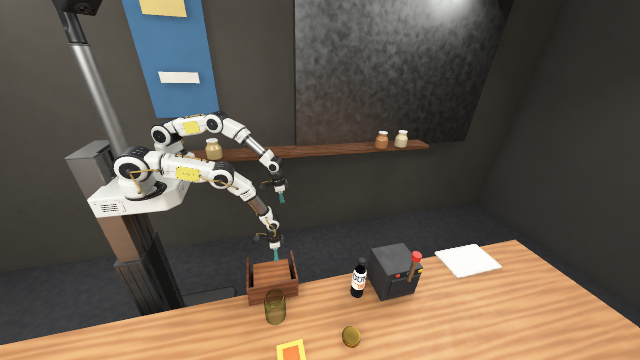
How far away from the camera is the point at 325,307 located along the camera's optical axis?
102.7cm

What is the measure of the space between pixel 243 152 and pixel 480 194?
10.445 ft

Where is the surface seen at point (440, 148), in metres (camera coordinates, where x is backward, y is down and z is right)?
(-2.640, -0.361, 1.381)

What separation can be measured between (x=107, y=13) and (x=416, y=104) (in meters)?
2.356

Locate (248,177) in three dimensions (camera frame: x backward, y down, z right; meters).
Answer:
(-2.193, -0.024, -0.681)

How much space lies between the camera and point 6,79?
145.3cm

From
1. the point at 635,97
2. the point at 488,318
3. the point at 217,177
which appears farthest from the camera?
the point at 635,97

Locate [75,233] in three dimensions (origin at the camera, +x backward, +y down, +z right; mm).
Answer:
(-2017, 469, -2141)

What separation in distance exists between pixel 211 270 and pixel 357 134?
6.005 ft

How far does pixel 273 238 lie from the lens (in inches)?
42.29

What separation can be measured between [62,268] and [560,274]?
370.2 centimetres

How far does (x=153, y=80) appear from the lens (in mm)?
1634

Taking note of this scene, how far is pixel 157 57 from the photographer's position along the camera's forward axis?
1.580 metres

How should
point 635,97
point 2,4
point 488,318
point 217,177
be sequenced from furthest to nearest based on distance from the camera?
point 635,97 > point 2,4 > point 488,318 > point 217,177

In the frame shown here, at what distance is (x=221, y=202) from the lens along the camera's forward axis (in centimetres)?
224.2

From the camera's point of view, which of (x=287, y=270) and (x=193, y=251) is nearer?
(x=287, y=270)

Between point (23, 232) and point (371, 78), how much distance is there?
3.151 meters

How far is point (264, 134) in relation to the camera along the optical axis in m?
2.039

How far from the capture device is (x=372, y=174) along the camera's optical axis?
2561 mm

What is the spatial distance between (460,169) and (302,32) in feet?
8.000

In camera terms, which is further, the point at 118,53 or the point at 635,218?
the point at 635,218

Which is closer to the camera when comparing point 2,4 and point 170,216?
point 2,4

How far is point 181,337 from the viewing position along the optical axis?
89.8 cm
